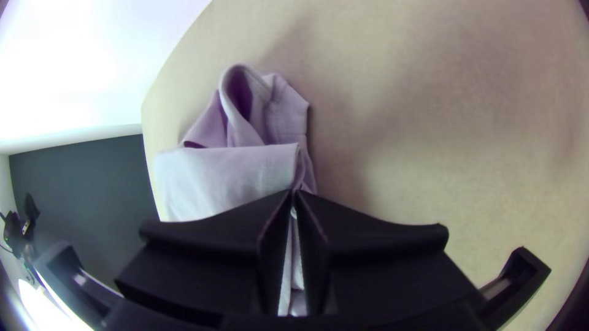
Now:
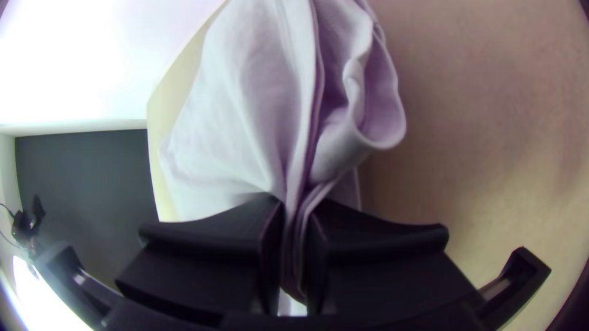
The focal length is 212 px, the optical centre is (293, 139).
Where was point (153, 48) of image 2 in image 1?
[146, 44]
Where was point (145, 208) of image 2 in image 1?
[146, 216]
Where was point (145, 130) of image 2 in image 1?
[140, 135]
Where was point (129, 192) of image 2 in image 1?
[129, 200]
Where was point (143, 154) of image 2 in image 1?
[140, 160]
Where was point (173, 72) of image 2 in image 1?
[170, 68]
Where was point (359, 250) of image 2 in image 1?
on the gripper
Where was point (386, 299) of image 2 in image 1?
on the gripper
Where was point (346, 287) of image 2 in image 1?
on the gripper
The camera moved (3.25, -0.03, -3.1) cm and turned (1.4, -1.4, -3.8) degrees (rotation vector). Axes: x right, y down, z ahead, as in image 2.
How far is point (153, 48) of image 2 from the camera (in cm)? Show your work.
Same point in image 1: (146, 44)
Lens distortion: too large to triangulate
Estimated depth: about 31.7 cm
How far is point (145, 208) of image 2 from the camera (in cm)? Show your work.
Same point in image 1: (146, 216)
Lens distortion: too large to triangulate
Estimated depth: about 132.6 cm
